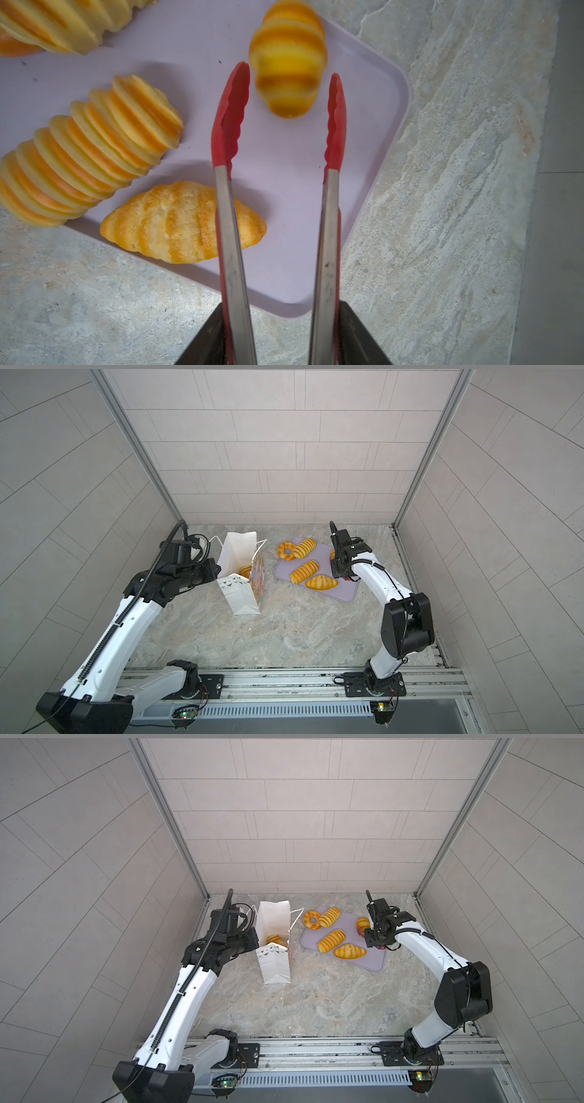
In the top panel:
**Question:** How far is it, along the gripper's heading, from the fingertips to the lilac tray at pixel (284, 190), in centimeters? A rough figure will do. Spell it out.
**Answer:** thirteen centimetres

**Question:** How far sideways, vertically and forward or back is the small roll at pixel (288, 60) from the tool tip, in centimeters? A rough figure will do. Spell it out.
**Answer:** right by one centimetre / up by eleven centimetres / forward by thirteen centimetres

